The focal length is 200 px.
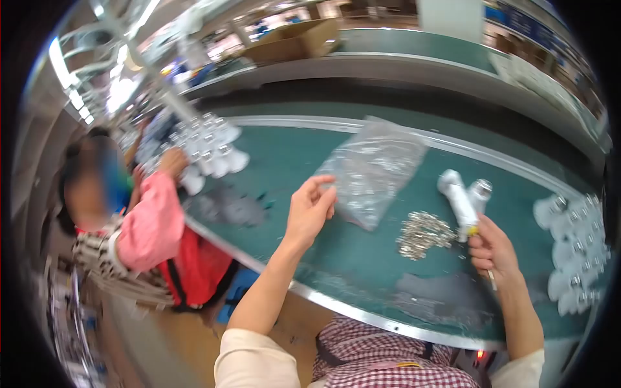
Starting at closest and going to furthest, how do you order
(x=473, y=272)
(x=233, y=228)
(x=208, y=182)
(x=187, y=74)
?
(x=473, y=272) < (x=233, y=228) < (x=208, y=182) < (x=187, y=74)

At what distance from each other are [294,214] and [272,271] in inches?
3.54

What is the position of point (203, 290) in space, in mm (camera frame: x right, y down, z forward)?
(-394, 326, 563)

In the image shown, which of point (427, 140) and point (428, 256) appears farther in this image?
point (427, 140)

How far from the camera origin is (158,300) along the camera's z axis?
44.1 cm

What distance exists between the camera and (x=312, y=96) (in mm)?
1056

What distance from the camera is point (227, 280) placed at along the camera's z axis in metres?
0.638

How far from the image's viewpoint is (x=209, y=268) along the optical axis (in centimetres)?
58.5

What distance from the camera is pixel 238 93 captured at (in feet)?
3.546

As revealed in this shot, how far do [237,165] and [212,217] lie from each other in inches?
6.46

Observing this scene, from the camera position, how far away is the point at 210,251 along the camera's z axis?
616 millimetres

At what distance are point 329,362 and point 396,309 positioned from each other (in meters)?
0.186

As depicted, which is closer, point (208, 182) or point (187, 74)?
point (208, 182)

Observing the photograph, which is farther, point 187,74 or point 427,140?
point 187,74

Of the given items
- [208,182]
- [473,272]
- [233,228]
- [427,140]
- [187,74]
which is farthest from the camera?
[187,74]

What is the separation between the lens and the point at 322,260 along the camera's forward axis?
352 millimetres

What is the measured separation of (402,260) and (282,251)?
20.1 cm

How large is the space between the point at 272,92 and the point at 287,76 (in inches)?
10.24

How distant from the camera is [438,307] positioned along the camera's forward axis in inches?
9.71

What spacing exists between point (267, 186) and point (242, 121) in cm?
27.3

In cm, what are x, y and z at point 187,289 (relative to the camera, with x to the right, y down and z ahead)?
(-45.3, 32.3, 53.7)

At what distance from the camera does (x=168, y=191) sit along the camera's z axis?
0.355 m

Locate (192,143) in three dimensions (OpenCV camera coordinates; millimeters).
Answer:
(-440, -196, 591)
